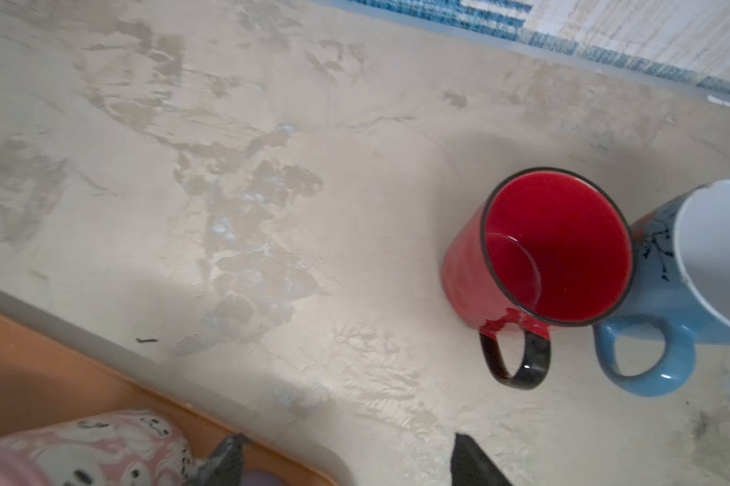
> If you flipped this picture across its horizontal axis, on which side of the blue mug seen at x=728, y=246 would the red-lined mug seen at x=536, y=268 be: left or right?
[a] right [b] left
b
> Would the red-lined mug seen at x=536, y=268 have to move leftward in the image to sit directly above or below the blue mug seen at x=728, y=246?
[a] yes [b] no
b
